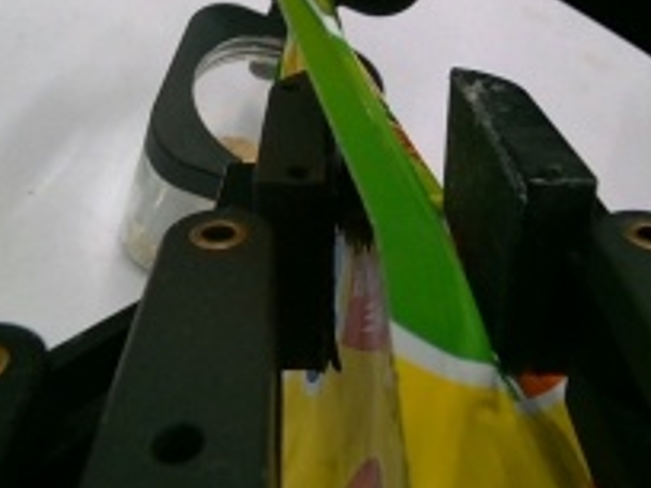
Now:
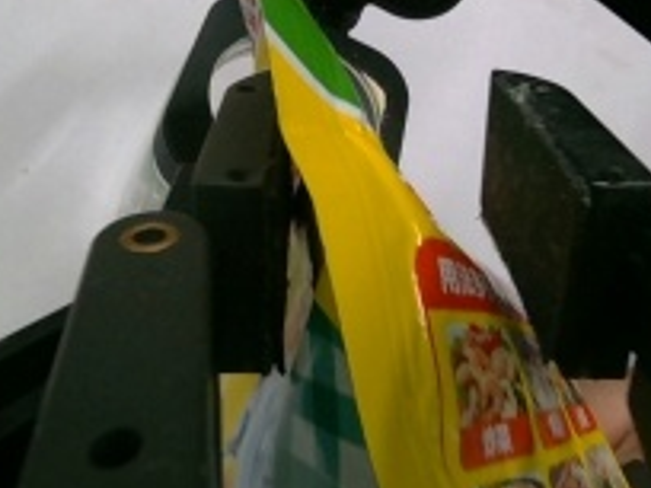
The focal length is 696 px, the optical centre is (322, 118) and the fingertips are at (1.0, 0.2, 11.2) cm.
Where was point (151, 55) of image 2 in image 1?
[143, 84]
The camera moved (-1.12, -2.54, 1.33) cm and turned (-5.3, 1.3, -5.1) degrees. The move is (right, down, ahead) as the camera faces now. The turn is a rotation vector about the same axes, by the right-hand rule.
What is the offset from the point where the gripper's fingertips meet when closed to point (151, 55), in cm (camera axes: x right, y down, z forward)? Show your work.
In image 1: (143, 84)
Lens distortion: small
With the camera's turn undone = (143, 84) rotated by (5.3, -1.3, 5.1) degrees = (131, 2)
Disparity in y = 2 − 55 = -53 px
Pixels from centre = 2 − 118 = -116 px
Depth = (focal length × move down − pixels from centre × move ahead) / disparity = (696 × (-2.54) − (-116) × 1.33) / (-53) = (-1767.84 − (-154.28)) / (-53) = -1613.56 / (-53) = 30.4 cm
Right of the camera = (x − centre x) × depth / focal length = (151 − 322) × 30.4 / 696 = -7.5 cm
Down from the camera = (y − centre y) × depth / focal length = (55 − 118) × 30.4 / 696 = -2.8 cm
From the fingertips = (right, down, depth) − fingertips = (-7.5, -2.8, 30.4) − (1.0, 0.2, 11.2) = (-8.5, -3.0, 19.2) cm
Between the fingers? no
